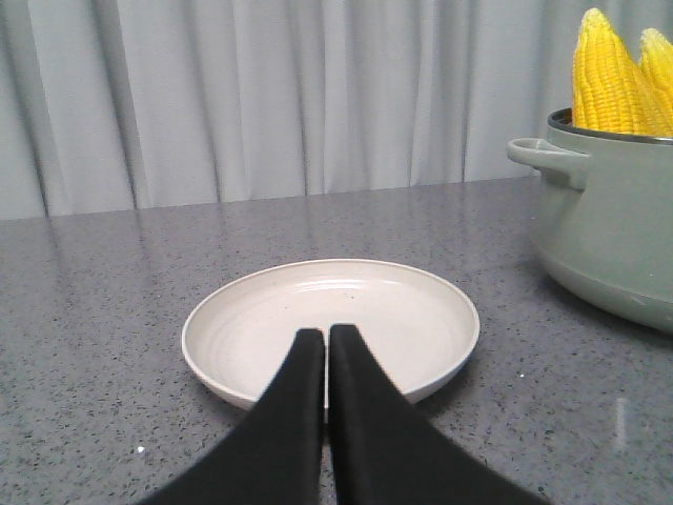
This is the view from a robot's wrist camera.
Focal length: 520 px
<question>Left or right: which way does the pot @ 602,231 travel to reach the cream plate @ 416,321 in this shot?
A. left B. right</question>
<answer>A. left</answer>
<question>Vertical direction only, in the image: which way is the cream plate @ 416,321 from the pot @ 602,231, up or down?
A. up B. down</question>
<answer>B. down</answer>
